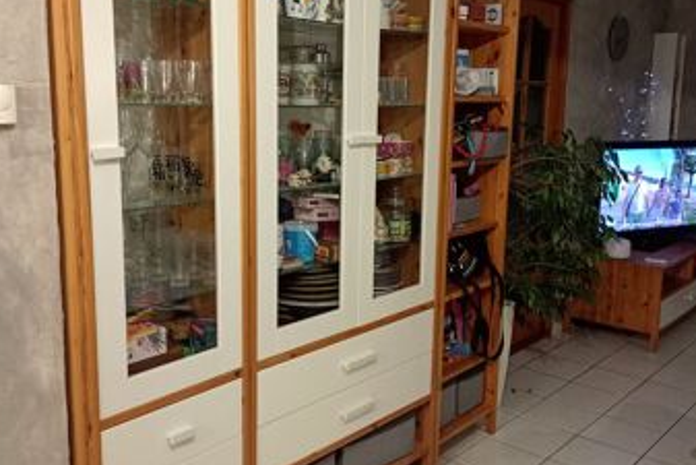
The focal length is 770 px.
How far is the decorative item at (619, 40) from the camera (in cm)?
518.0
